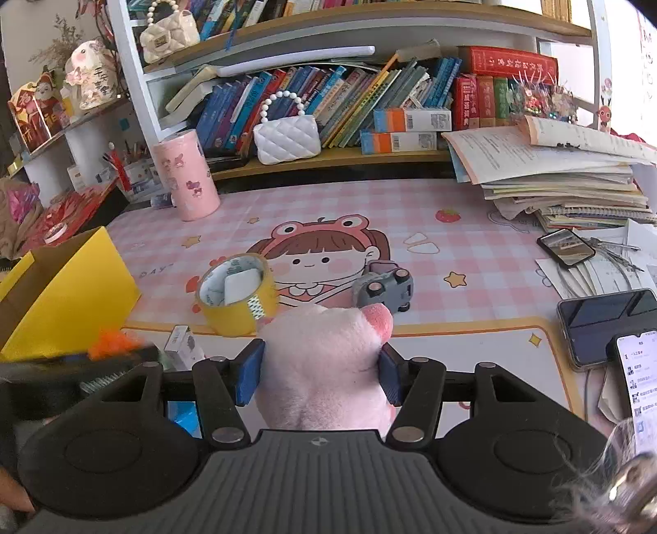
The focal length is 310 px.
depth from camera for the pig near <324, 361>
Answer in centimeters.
11.5cm
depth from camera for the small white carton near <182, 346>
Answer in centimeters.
24.0cm
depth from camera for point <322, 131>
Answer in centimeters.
58.2cm
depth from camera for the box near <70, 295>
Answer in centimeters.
26.1cm
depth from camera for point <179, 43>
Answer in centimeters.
42.7cm
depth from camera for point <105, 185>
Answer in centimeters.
69.9cm
